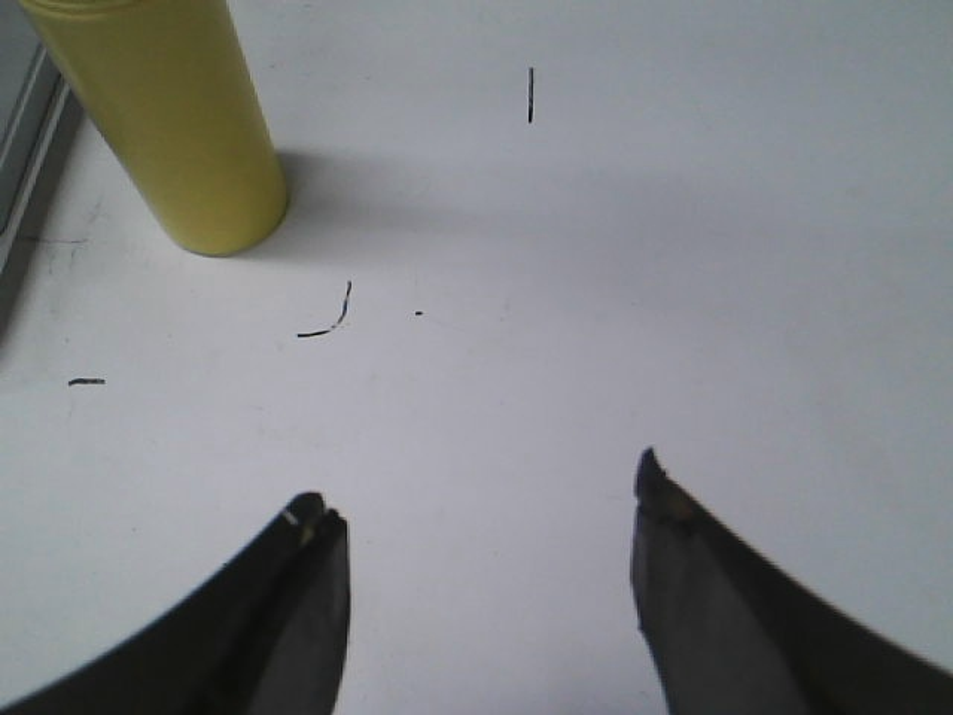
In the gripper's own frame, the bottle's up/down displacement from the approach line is 67 millimeters up.
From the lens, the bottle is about 251 millimeters away.
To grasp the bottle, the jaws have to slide left.
